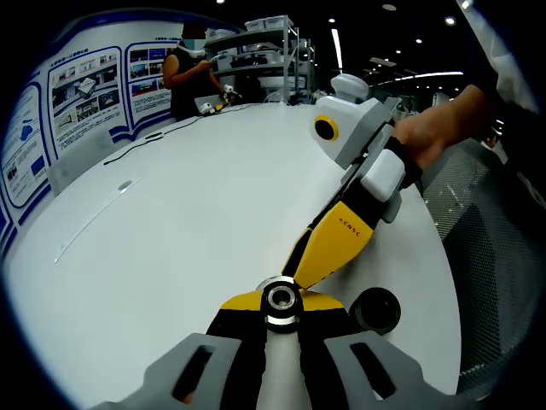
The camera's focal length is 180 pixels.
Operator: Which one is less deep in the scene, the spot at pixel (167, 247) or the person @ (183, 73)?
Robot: Closer: the spot at pixel (167, 247)
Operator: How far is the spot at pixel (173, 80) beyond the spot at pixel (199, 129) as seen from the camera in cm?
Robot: Depth difference is 25.3 cm.
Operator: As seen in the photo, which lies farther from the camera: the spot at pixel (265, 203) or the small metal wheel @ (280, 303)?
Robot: The more distant is the spot at pixel (265, 203).
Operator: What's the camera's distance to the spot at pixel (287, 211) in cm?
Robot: The depth is 22.7 cm.
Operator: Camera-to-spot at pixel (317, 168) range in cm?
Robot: It's about 32.3 cm away.
